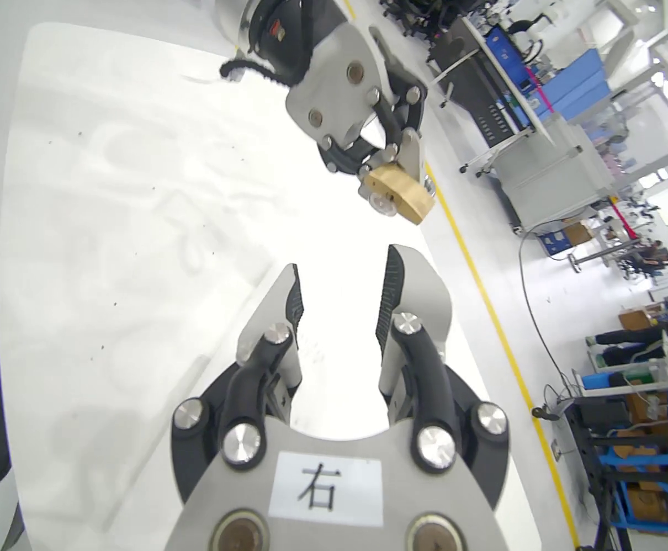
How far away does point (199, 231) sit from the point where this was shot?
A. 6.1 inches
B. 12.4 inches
B. 12.4 inches

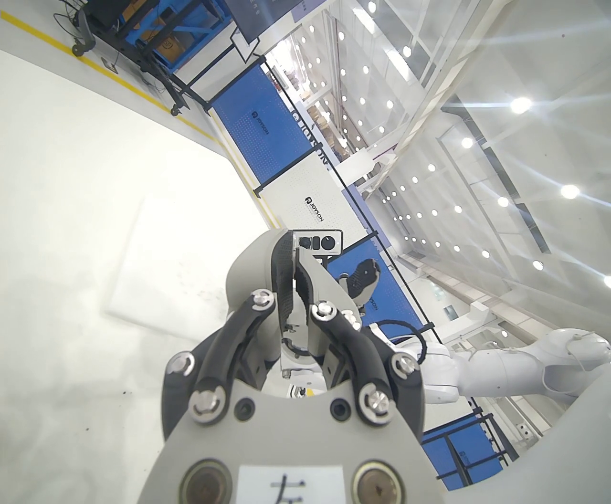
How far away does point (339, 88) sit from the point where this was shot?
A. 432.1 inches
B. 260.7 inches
B. 260.7 inches

